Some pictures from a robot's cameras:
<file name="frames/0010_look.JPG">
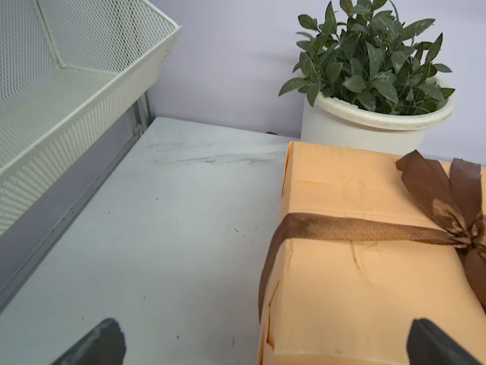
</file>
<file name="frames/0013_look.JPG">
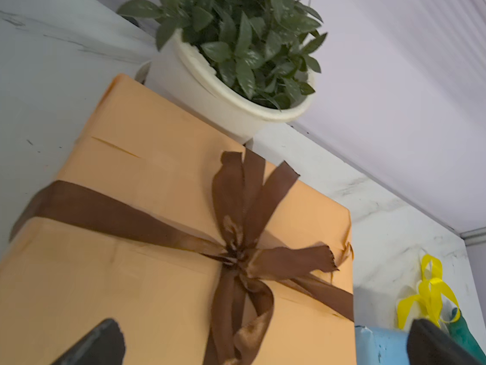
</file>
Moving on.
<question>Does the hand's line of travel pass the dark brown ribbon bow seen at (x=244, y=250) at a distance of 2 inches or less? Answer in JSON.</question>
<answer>{"result": true}</answer>
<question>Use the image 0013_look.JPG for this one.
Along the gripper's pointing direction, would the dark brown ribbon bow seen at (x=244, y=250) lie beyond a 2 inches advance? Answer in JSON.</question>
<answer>{"result": true}</answer>
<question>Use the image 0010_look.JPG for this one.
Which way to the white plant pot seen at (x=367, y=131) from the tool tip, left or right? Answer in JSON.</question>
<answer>{"result": "right"}</answer>
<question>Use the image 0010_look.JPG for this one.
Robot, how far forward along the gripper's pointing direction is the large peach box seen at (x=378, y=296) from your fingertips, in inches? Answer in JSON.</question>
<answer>{"result_in": 1.5}</answer>
